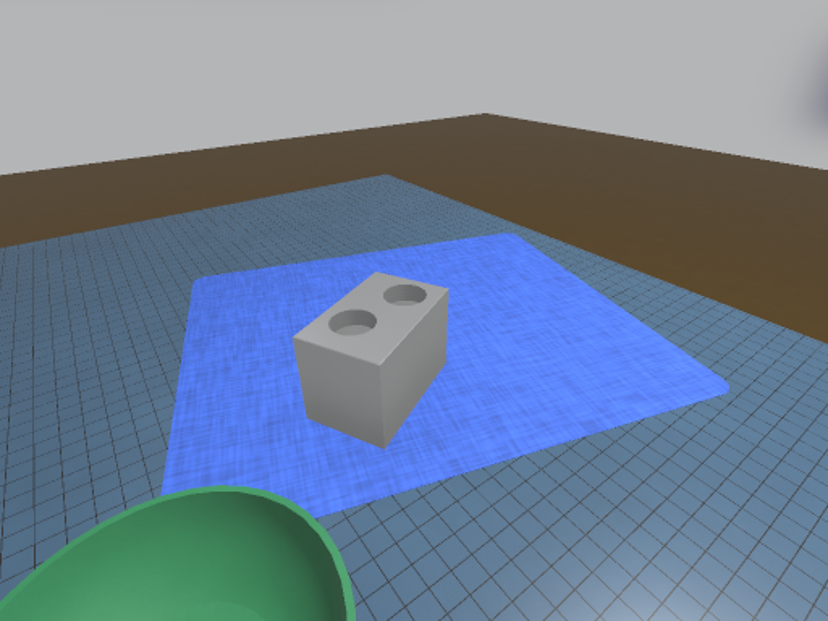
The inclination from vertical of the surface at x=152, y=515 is 15°.
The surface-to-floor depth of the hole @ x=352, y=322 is 1 cm.
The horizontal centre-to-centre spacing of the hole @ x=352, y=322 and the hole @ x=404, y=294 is 4 cm.
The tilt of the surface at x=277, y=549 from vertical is 35°.
